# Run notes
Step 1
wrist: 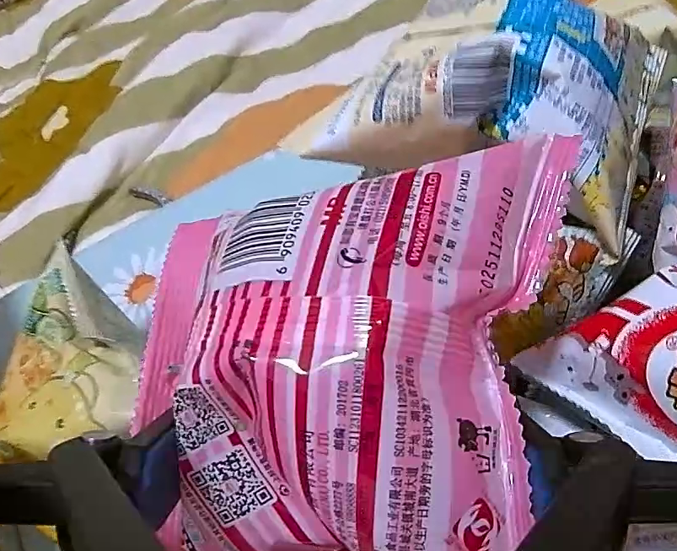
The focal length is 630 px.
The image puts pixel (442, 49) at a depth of 19.6 cm.
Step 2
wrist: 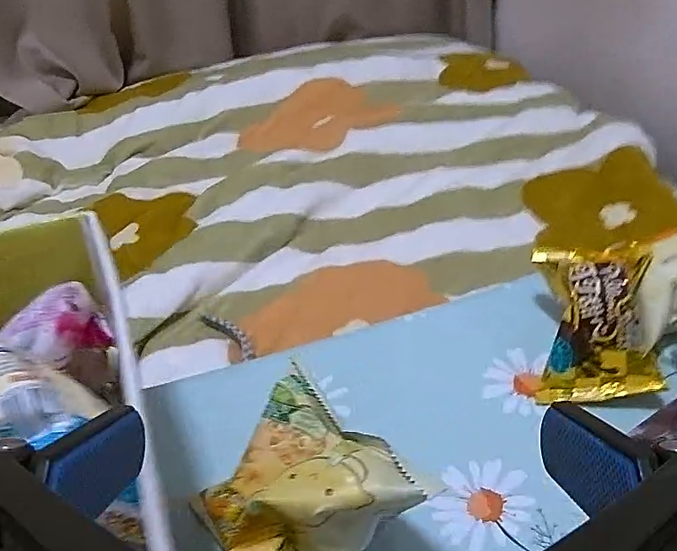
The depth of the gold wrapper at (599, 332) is 37.1 cm.
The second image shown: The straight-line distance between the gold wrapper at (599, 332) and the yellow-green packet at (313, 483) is 21.4 cm.
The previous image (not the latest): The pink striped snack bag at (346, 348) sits 11.0 cm from the camera.
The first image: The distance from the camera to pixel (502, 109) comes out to 18.3 cm.
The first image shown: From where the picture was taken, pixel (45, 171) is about 70.7 cm away.
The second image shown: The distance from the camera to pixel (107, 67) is 124.8 cm.
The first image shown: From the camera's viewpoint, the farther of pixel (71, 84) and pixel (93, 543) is pixel (71, 84).
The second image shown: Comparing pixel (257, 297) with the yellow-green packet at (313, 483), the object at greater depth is pixel (257, 297).
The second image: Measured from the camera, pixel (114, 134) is 105.8 cm away.
